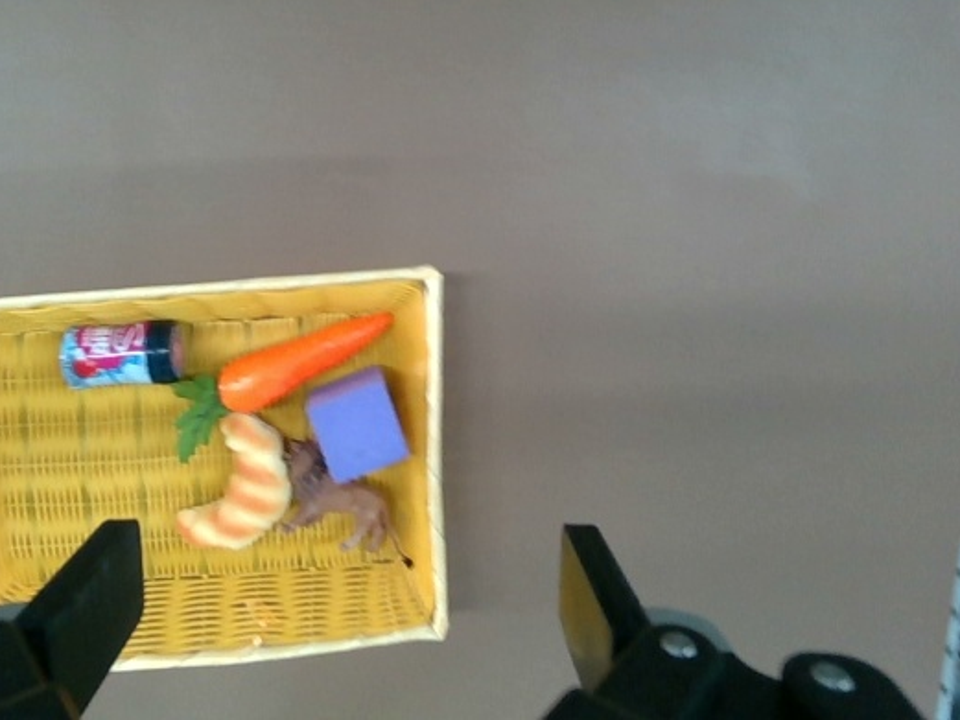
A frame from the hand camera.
Only counting the approach direction, the purple block is forward of the fingertip plane by 14 inches.
From the end effector fingertips to the striped croissant toy it is 16 inches.
The lateral offset of the purple block from the gripper fingertips is 1 inch to the left.
